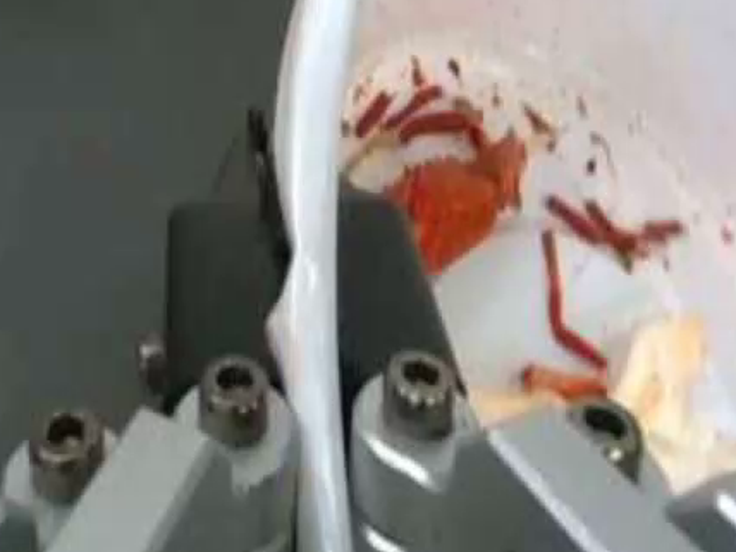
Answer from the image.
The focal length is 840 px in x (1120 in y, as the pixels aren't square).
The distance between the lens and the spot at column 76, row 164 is 471 millimeters.
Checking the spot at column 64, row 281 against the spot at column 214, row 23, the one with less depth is the spot at column 64, row 281.
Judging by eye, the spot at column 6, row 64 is 468 millimeters from the camera.
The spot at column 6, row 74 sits 465 millimeters from the camera.
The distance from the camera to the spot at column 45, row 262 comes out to 438 millimeters.
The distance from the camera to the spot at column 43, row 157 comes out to 461 millimeters.
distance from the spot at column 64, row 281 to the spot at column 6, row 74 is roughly 107 millimeters
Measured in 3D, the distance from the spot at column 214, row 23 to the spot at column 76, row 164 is 150 millimeters.
